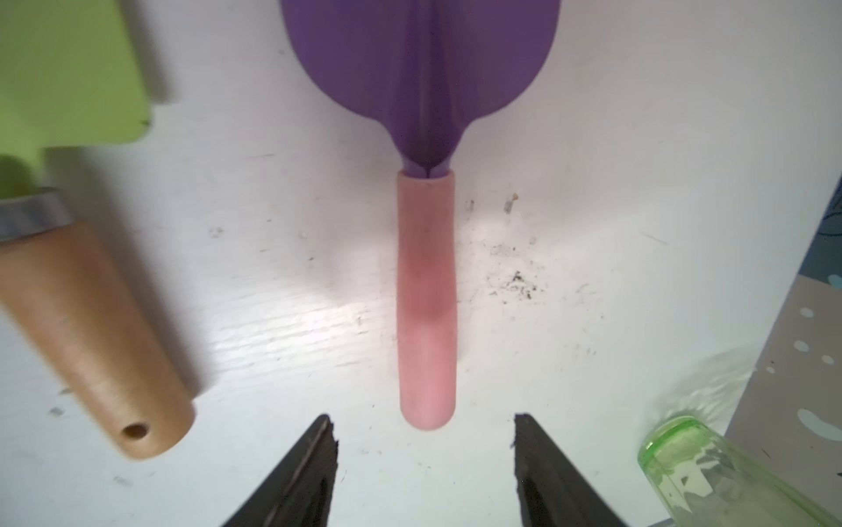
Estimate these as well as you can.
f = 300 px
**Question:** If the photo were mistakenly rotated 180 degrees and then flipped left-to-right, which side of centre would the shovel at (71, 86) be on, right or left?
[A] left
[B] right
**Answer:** A

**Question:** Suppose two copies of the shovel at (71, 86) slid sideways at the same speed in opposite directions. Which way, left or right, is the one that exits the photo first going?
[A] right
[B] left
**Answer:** B

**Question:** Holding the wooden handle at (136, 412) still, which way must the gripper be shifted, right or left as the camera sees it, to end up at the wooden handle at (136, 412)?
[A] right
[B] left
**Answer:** B

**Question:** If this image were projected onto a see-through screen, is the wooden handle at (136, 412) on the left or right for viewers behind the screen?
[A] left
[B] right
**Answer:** B

